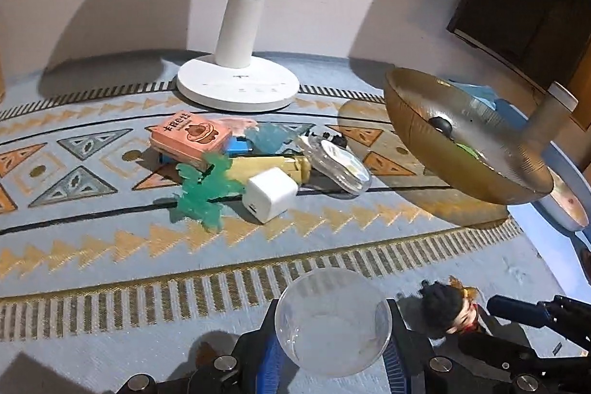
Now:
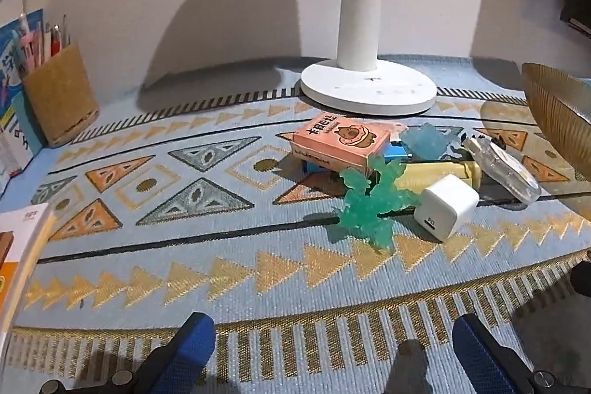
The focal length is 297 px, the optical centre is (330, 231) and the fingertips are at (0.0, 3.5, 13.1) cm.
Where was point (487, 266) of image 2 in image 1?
[303, 245]
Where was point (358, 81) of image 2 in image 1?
[227, 78]
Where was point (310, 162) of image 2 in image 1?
[164, 154]
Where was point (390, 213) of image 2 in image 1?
[218, 198]
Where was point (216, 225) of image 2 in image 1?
[87, 208]
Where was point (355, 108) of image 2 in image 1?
[217, 105]
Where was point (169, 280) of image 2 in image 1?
[51, 254]
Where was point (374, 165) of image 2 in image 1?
[210, 159]
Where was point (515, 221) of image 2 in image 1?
[340, 208]
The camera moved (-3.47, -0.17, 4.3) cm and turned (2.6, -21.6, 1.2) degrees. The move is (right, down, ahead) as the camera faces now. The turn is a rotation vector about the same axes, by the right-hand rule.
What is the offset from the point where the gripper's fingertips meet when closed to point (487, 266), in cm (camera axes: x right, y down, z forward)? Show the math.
Match in image 1: (303, 245)
Lens distortion: too large to triangulate
Depth by eye ≈ 16.0 cm
Right of the camera ≈ 9.4 cm
Down from the camera ≈ 2.1 cm
Offset = (right, down, depth) - fingertips = (9.4, 2.1, 16.0) - (0.0, 3.5, 13.1) = (9.4, -1.4, 2.9) cm
Between the fingers? no
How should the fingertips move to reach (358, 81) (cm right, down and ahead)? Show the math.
Match in image 1: (227, 78)
Lens distortion: too large to triangulate
Depth by eye ≈ 29.4 cm
Right of the camera ≈ 3.0 cm
Down from the camera ≈ -16.4 cm
Offset = (right, down, depth) - fingertips = (3.0, -16.4, 29.4) - (0.0, 3.5, 13.1) = (3.0, -19.9, 16.3) cm
Between the fingers? no
